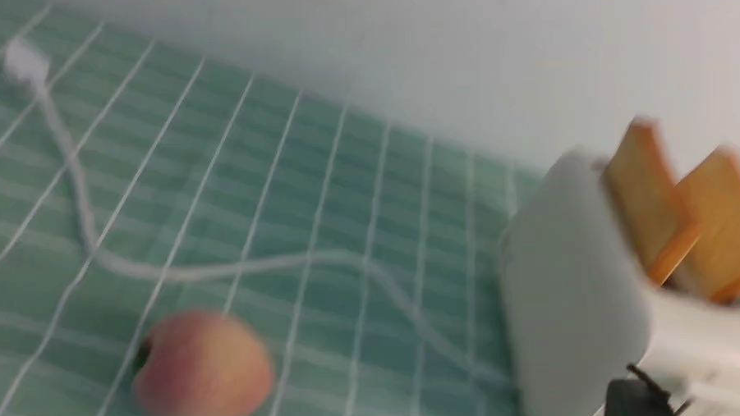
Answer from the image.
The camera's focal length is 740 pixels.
**Question:** Between the bread machine at 579,299 and the spot at pixel 612,52, how far is it? Round it.
**Answer:** Somewhere around 35 cm.

**Question:** Please determine how far apart the spot at pixel 12,1 and the slices at 643,193 are. Round it.
**Answer:** approx 57 cm

**Question:** Could you tell me how far apart the spot at pixel 394,93 and the spot at pixel 153,243 really are? Round it.
**Answer:** My estimate is 34 cm.

**Question:** depth of the spot at pixel 12,1
Round it.
**Answer:** The depth is 70 cm.

**Question:** Roughly how far is the spot at pixel 734,272 from the spot at pixel 319,175 in the actual scene? Round it.
**Answer:** I'd say 36 cm.

**Question:** Is the spot at pixel 153,243 nearer to the point the photo was taken from than the spot at pixel 612,52? Reply YES or NO.
**Answer:** YES

**Question:** Would you say the slices at 643,193 is behind the spot at pixel 85,180, depth-wise, from the camera's view? Reply YES or NO.
**Answer:** NO

